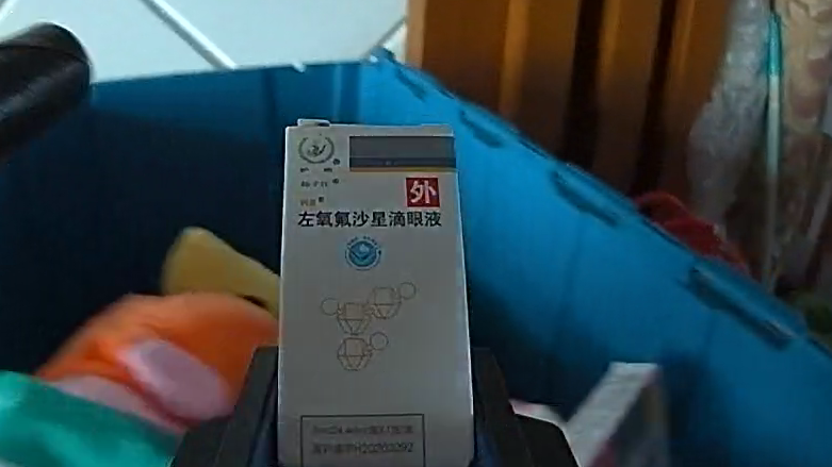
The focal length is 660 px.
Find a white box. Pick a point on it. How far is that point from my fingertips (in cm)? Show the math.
Where the fingertips would meet: pixel (379, 373), depth ≈ 12.9 cm
White box: pixel (373, 249), depth ≈ 10.8 cm
Forward = object depth − fingertip depth = 10.8 − 12.9 = -2.1 cm
Right of the fingertips ≈ -0.1 cm
Down from the fingertips ≈ -2.7 cm
Distance = √(forward² + right² + down²) = √((-2.1)² + (-0.1)² + (-2.7)²) = 3.4 cm
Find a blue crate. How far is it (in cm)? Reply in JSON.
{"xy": [781, 427], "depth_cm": 22.6}
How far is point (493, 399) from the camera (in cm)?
10.1
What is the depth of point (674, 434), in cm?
28.3
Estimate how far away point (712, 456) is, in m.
0.26
